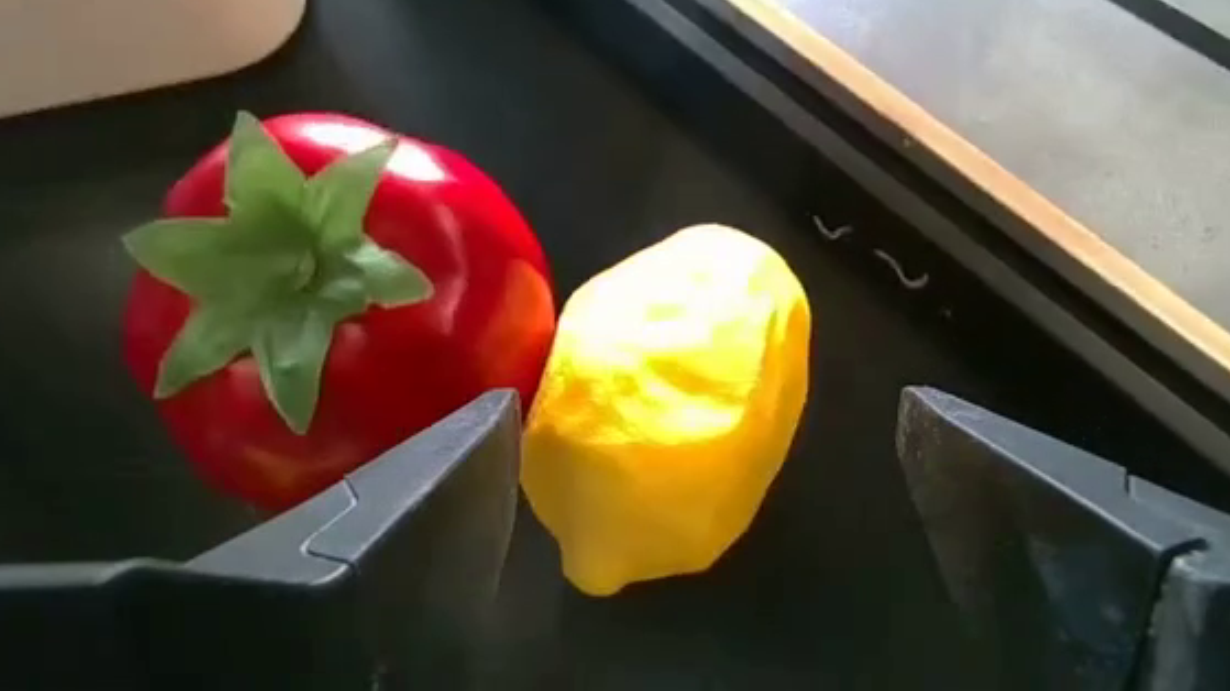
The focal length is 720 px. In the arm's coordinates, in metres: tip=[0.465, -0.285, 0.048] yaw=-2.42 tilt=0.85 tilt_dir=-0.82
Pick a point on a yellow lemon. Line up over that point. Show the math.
Yellow lemon: at (665, 395)
Where the gripper would land: (722, 430)
Offset right in the image ≈ -0.009 m
Offset up in the image ≈ 0.005 m
Image right, in the arm's axes = (cos(yaw), sin(yaw)) = (cos(-2.42), sin(-2.42)) = (-0.751, -0.661)
Image up, in the arm's axes = (-sin(yaw), cos(yaw)) = (0.661, -0.751)
Move = offset right · image right + offset up · image up = -0.009 · (-0.751, -0.661) + 0.005 · (0.661, -0.751) = (0.010, 0.002) m
Goal = tip + move = (0.465, -0.285) + (0.010, 0.002) = (0.475, -0.283) m
Length of the move = √(0.010² + 0.002²) = 0.010 m
Lined up before moving (within 0.02 m)? 0.010 < 0.02, so yes
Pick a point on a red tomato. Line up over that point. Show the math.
Red tomato: at (344, 331)
Where the gripper would land: (722, 430)
Offset right in the image ≈ -0.057 m
Offset up in the image ≈ 0.010 m
Image right, in the arm's axes = (cos(yaw), sin(yaw)) = (cos(-2.42), sin(-2.42)) = (-0.751, -0.661)
Image up, in the arm's axes = (-sin(yaw), cos(yaw)) = (0.661, -0.751)
Move = offset right · image right + offset up · image up = -0.057 · (-0.751, -0.661) + 0.010 · (0.661, -0.751) = (0.049, 0.030) m
Goal = tip + move = (0.465, -0.285) + (0.049, 0.030) = (0.514, -0.255) m
Length of the move = √(0.049² + 0.030²) = 0.057 m
Lined up before moving (within 0.02 m)? 0.057 ≥ 0.02, so no
